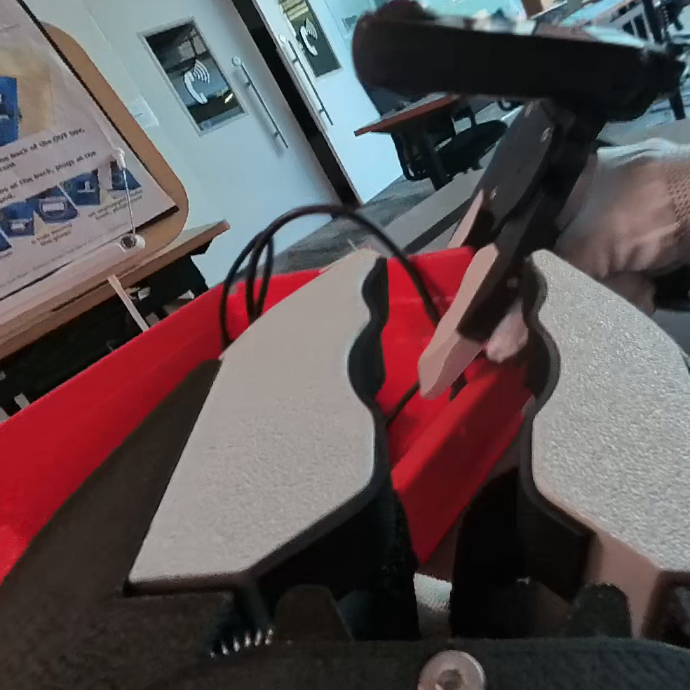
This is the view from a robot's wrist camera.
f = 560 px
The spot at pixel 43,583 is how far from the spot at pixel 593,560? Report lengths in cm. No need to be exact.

6 cm

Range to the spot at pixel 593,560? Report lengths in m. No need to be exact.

0.06 m

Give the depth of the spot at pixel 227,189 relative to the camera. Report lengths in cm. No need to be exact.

500 cm

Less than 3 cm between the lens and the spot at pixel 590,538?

no

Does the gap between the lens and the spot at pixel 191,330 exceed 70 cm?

no

